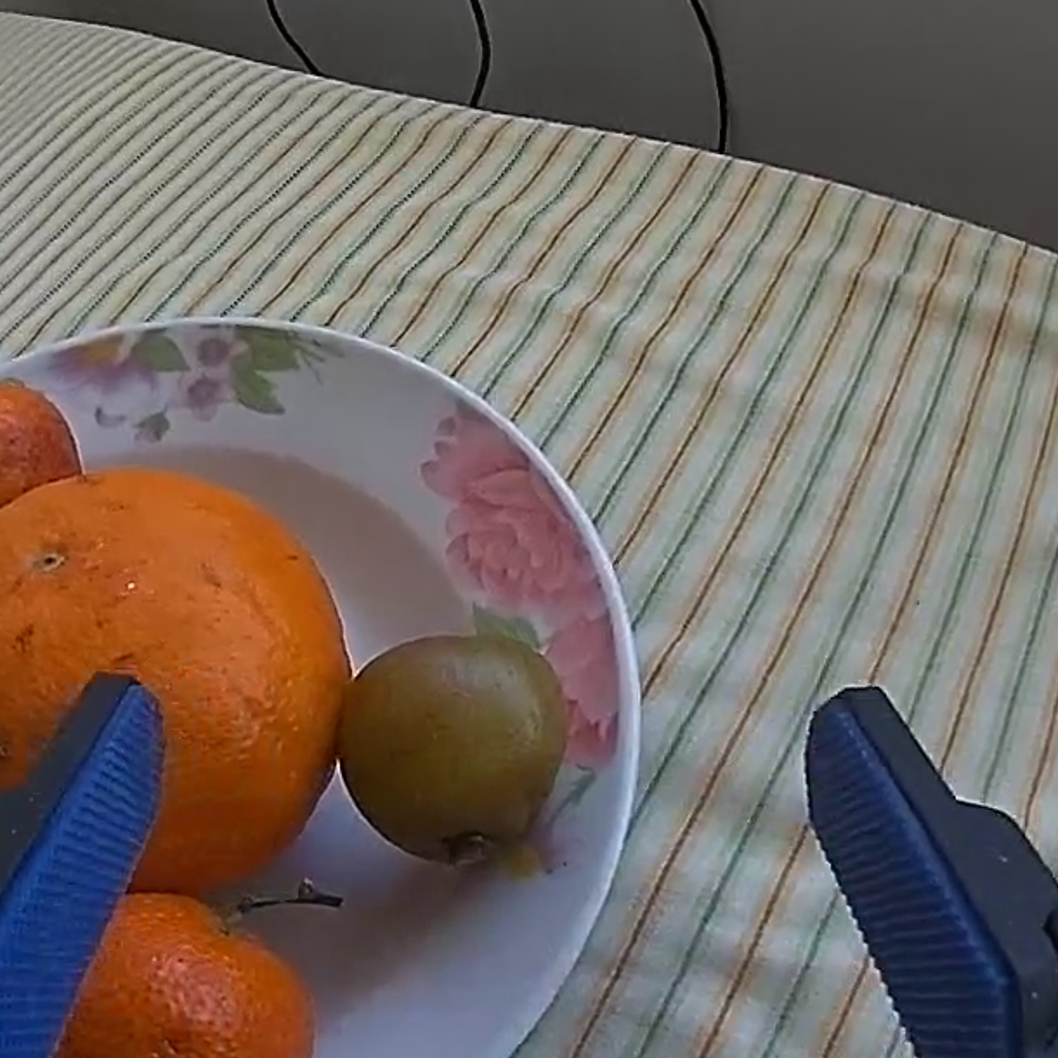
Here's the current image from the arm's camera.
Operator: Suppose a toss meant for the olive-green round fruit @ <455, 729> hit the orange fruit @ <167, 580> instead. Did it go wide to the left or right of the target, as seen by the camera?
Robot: left
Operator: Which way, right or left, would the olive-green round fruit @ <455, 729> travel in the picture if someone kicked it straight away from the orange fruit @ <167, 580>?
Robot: right
